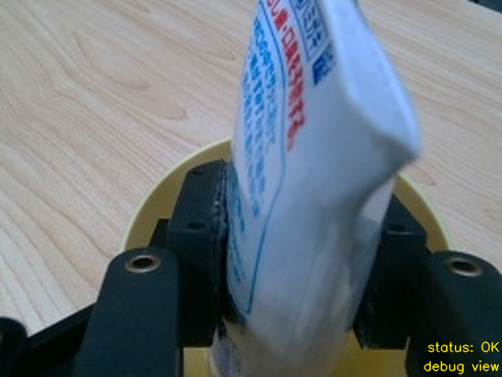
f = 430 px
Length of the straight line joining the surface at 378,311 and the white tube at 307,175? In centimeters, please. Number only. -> 3.8
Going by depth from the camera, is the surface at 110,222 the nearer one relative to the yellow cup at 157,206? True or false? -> false
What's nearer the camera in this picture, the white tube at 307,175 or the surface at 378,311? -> white tube at 307,175
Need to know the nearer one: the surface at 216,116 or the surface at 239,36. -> surface at 216,116
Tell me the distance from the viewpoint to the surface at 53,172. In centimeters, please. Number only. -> 25.4
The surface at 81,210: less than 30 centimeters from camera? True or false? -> true
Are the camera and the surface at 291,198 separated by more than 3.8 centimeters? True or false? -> true
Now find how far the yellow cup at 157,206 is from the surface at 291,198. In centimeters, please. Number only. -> 5.0
